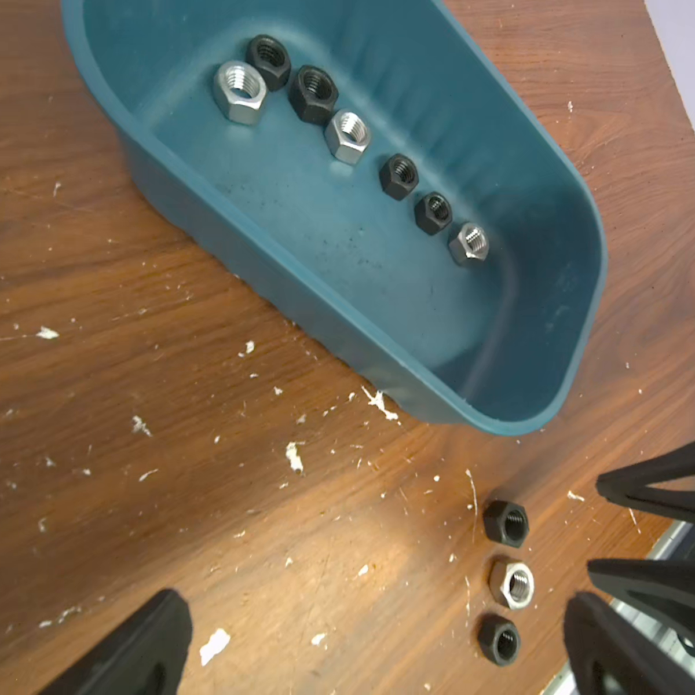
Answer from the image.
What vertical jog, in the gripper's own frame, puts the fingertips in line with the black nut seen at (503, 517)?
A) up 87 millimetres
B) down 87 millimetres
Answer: B)
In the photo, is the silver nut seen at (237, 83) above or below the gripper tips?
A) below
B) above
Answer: B)
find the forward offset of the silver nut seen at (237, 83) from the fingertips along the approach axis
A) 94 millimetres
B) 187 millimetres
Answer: B)
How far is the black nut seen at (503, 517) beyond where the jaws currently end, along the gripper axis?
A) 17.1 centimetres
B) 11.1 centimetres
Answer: B)
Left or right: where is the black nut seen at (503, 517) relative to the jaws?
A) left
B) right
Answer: B)
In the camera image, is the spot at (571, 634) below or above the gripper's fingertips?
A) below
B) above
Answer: A)
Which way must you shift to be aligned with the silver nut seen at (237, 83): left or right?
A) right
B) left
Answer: B)
